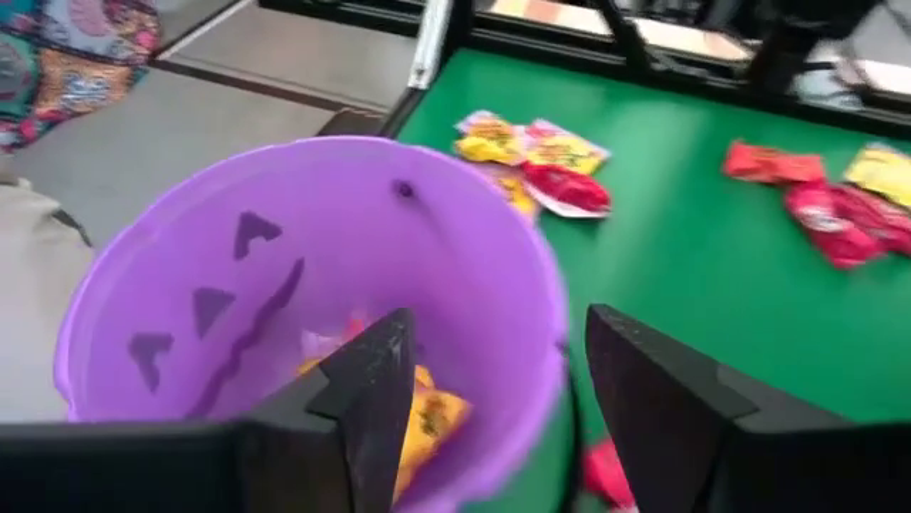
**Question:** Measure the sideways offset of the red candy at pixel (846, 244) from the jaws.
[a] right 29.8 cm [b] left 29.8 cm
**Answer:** a

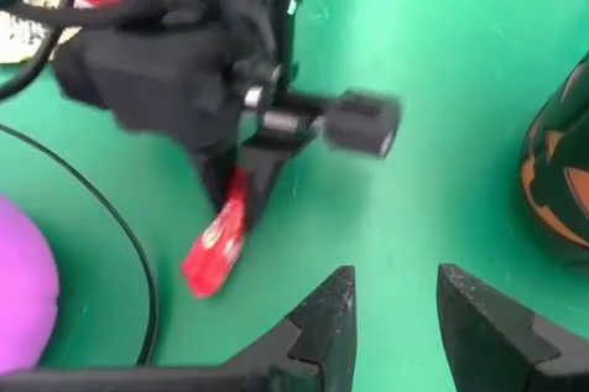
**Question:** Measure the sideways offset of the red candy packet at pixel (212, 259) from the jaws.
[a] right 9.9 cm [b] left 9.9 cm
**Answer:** b

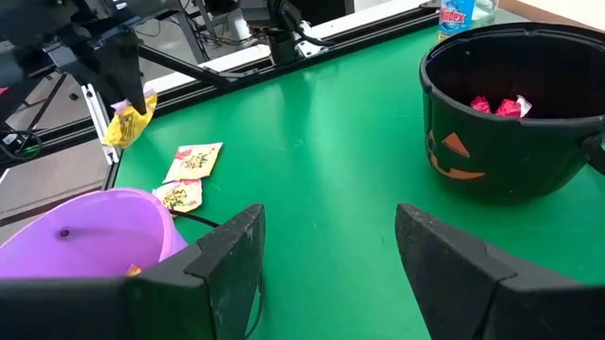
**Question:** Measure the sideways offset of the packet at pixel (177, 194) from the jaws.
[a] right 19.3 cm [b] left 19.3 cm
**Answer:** b

